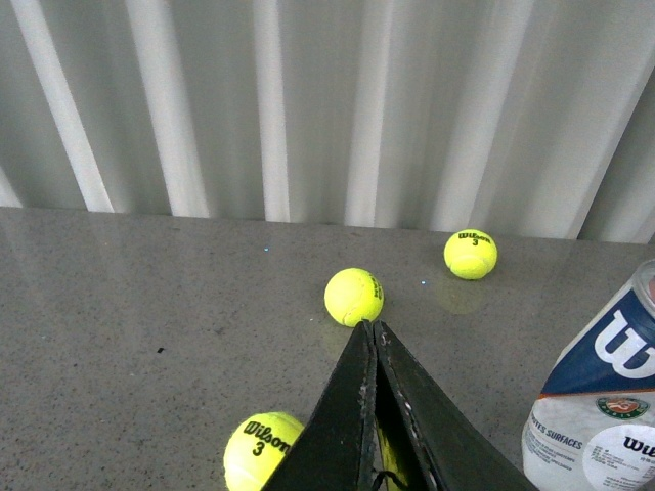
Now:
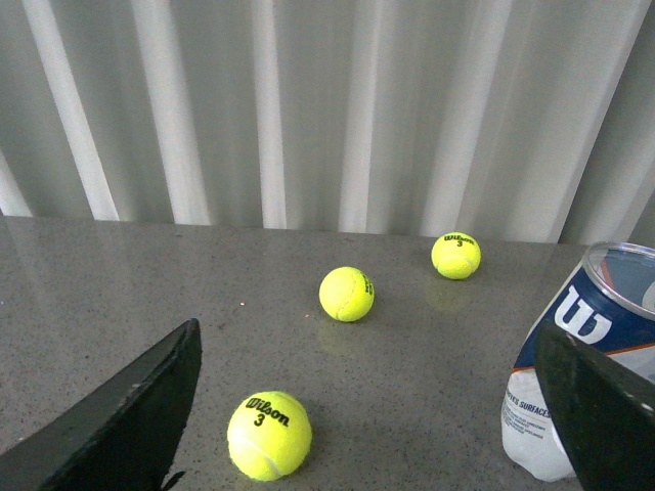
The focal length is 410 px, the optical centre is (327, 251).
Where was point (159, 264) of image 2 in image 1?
[154, 261]
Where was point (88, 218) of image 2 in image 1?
[81, 209]
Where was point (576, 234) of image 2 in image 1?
[596, 231]
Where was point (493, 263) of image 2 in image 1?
[509, 261]
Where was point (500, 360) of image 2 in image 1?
[519, 371]
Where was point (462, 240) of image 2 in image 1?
[477, 239]
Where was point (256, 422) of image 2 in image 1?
[255, 452]
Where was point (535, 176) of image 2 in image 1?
[556, 169]
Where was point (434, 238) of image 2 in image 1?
[446, 234]
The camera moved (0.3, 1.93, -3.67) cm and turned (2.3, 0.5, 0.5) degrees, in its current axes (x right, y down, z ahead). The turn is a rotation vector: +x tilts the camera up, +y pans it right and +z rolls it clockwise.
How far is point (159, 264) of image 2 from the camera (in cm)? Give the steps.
Same point in image 1: (154, 261)
Lens distortion: small
Without the rotation = (154, 261) rotated by (-2.3, -0.5, -0.5) degrees = (150, 279)
Parallax in y = 279 - 264 = 15 px
Pixels from centre = 279 - 251 = 28 px
Depth = (focal length * move down - pixels from centre * move ahead) / parallax = (410 * 1.93 - 28 * (-3.67)) / 15 = (791.3 - (-102.76)) / 15 = 894.06 / 15 = 59.6 cm
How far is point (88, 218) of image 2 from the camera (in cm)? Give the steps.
Same point in image 1: (81, 209)
Lens distortion: small
Without the rotation = (81, 209) rotated by (-2.3, -0.5, -0.5) degrees = (77, 228)
Parallax in x = 77 - 88 = -11 px
Pixels from centre = 77 - 327 = -250 px
Depth = (focal length * move right - pixels from centre * move ahead) / parallax = (410 * 0.3 - (-250) * (-3.67)) / (-11) = (123 - 917.5) / (-11) = -794.5 / (-11) = 72.2 cm
